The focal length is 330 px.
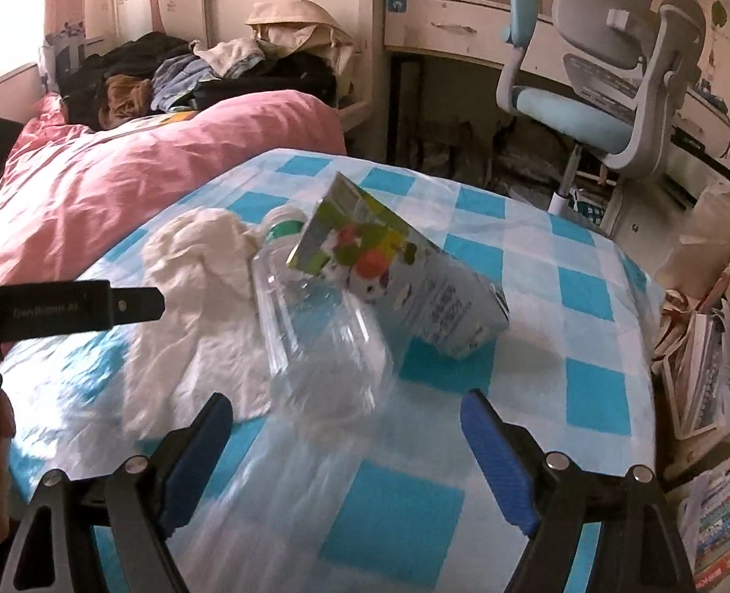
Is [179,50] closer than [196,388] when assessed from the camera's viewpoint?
No

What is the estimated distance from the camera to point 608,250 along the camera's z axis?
0.295 m

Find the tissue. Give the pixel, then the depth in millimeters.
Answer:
[196,315], 186 millimeters

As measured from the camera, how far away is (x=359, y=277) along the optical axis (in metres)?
0.156

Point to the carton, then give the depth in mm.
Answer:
[400, 272], 161 mm

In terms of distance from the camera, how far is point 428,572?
0.350 feet

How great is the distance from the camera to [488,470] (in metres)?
0.082

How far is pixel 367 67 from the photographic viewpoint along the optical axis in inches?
30.93

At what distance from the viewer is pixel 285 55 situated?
0.719 metres

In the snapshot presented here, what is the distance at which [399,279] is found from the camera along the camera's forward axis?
0.162 m

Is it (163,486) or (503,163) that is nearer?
(163,486)

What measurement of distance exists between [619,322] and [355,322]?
233 mm

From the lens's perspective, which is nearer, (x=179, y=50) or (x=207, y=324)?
(x=207, y=324)

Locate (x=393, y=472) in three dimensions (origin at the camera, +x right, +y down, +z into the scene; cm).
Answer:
(1.5, 8.6, 14.6)

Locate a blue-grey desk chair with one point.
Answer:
[614, 84]

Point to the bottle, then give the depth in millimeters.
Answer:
(325, 347), 168 millimeters

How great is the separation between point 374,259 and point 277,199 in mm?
222

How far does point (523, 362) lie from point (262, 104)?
0.574 meters

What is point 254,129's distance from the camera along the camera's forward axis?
45.6 cm

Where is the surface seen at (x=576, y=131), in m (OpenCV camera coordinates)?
(0.409, -0.319, 0.478)

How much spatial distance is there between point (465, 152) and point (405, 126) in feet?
0.836
